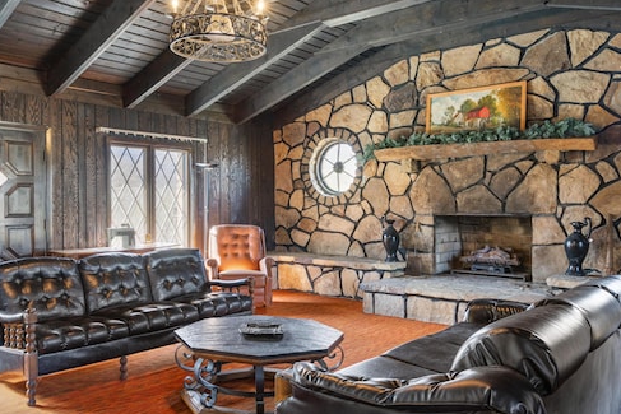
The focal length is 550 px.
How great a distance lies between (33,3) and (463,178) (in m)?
4.97

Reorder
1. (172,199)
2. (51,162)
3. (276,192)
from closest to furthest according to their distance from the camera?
(51,162) → (172,199) → (276,192)

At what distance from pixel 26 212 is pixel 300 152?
3949 millimetres

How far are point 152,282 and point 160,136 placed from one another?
2.69m

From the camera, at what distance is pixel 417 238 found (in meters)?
7.08

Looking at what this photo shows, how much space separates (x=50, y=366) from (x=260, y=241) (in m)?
3.65

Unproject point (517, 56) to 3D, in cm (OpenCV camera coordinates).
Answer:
(234, -171, 638)

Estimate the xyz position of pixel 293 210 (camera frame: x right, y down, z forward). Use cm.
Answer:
(-26, 6, 831)

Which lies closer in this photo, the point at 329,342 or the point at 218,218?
the point at 329,342

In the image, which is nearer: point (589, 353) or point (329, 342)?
point (589, 353)

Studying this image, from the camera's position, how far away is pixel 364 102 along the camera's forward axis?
7.53 metres

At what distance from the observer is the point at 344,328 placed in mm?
5546

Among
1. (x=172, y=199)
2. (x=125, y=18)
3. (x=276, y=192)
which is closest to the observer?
(x=125, y=18)

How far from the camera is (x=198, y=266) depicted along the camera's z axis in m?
5.12

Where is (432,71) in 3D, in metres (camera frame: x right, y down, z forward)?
(1.52, -1.69, 6.94)

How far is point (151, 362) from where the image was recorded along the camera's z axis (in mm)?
4321

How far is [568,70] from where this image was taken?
19.9ft

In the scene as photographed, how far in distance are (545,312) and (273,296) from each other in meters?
5.35

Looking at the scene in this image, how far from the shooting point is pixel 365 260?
285 inches

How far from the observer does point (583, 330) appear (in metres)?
2.27

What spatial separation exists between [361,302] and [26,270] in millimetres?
4135

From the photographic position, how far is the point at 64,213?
581 cm

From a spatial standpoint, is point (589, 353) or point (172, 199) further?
point (172, 199)
